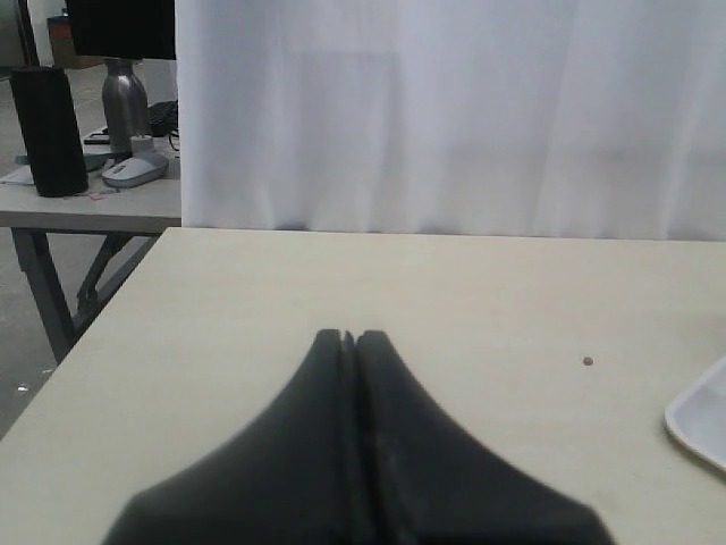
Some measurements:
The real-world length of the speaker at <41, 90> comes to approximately 0.188 m.
